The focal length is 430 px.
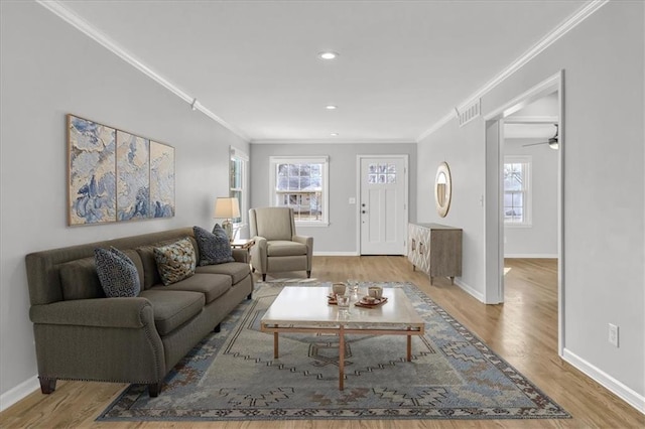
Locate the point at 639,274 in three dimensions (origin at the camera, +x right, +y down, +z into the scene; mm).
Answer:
(1724, 326, 2314)

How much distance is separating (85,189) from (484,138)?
153 inches

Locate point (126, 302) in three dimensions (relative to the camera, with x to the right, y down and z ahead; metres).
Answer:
(-1.11, 0.50, 2.41)

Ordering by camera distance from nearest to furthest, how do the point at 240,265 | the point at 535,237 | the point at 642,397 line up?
1. the point at 642,397
2. the point at 240,265
3. the point at 535,237

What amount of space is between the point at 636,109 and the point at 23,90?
3.44 meters

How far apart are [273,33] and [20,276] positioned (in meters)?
2.30

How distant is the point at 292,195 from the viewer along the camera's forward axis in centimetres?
861

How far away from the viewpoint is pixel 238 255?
15.6 ft

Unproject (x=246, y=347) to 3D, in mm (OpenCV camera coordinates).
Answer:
(-585, 1027, 3273)

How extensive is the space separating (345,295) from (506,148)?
21.9 feet

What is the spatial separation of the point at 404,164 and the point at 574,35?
5.59 meters

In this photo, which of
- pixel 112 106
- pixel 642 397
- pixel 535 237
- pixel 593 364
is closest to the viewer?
pixel 642 397

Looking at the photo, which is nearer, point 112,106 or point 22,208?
point 22,208

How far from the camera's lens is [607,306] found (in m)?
2.57

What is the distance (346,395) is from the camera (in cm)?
246

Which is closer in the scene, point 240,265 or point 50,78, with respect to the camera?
point 50,78

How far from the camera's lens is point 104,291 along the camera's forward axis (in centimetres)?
263

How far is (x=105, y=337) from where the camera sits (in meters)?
2.42

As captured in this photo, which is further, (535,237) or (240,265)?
(535,237)

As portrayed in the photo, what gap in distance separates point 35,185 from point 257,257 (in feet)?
11.9

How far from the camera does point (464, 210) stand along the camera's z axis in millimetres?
5414

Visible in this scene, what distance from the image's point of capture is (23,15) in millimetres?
2432

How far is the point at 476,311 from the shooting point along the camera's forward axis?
14.2 ft
